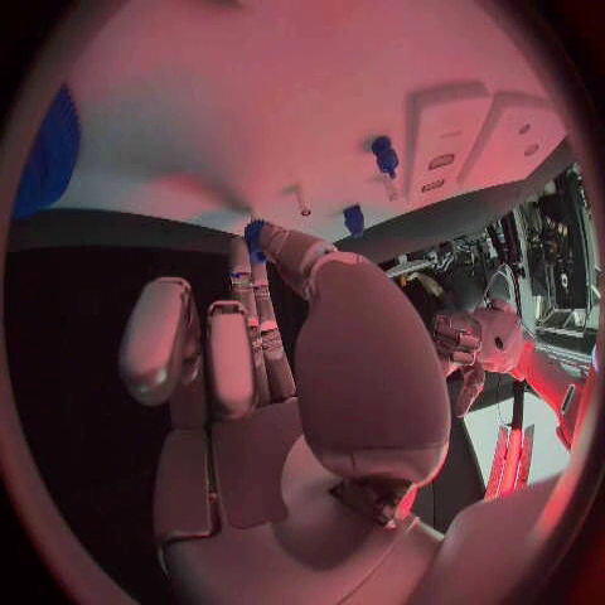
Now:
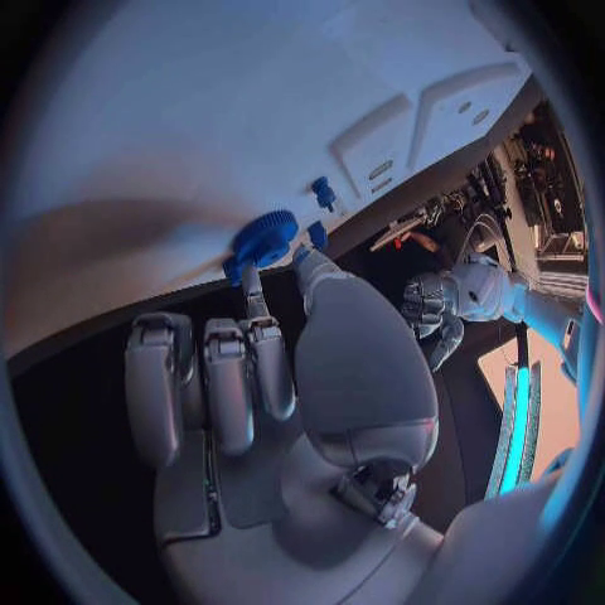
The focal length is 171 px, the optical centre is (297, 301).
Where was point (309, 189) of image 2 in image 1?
[368, 148]
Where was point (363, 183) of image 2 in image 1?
[421, 170]
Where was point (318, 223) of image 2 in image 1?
[357, 208]
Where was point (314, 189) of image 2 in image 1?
[374, 150]
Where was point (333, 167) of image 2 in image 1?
[402, 128]
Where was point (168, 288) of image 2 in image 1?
[165, 211]
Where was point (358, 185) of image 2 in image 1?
[415, 171]
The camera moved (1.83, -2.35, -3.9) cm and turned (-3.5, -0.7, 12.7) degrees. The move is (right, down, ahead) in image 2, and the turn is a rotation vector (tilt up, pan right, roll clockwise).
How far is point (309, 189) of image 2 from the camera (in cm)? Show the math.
In image 1: (368, 148)
Lens distortion: too large to triangulate
Depth ≈ 12.0 cm
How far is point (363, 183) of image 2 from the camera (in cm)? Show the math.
In image 1: (421, 170)
Lens distortion: too large to triangulate
Depth ≈ 13.2 cm
